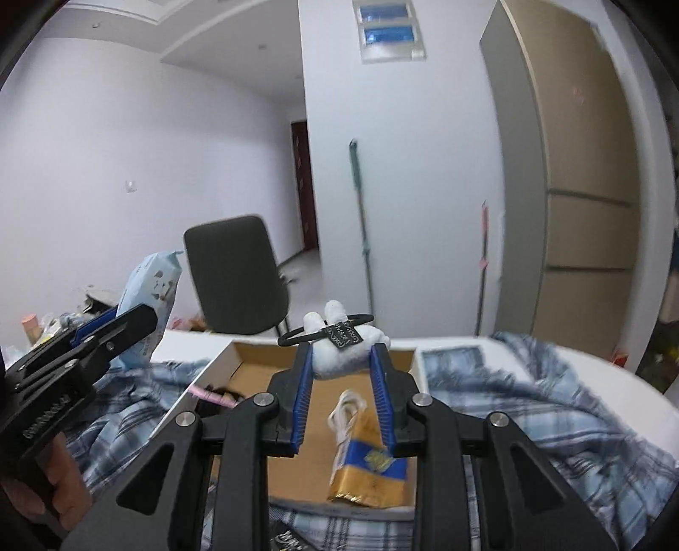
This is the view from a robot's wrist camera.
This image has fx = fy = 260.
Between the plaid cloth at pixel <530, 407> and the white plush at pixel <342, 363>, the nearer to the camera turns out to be the white plush.
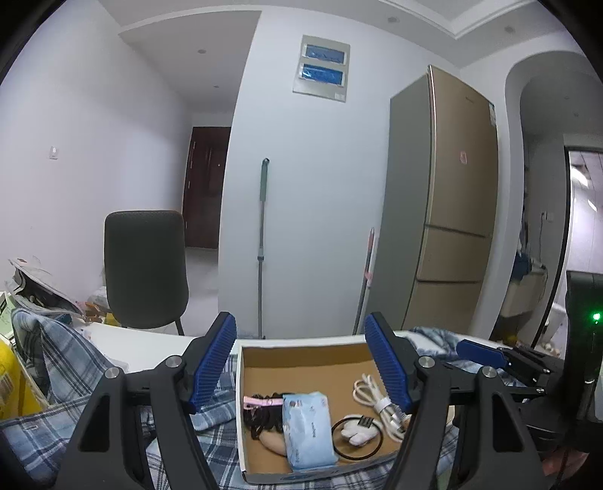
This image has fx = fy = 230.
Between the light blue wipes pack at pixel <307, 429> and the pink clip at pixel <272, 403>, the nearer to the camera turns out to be the light blue wipes pack.
